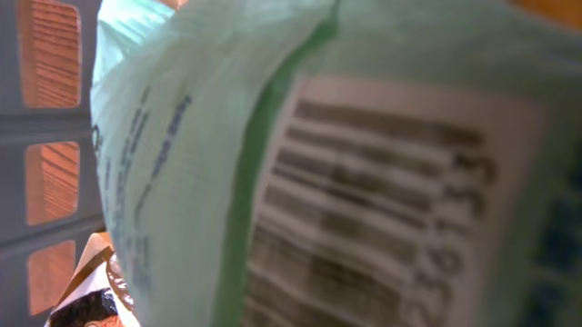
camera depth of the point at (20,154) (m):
0.077
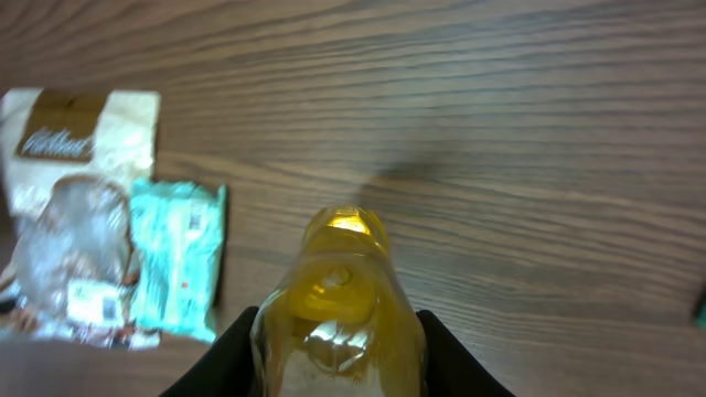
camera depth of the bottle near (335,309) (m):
0.073
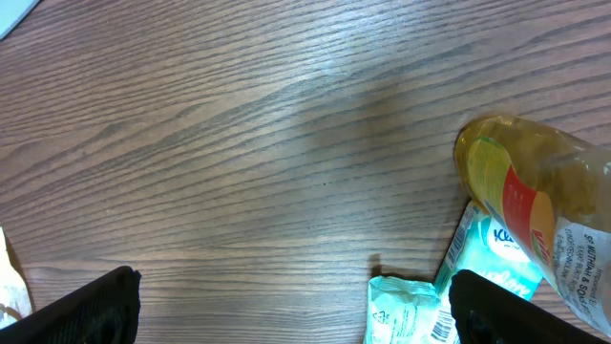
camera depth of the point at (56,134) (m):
0.268
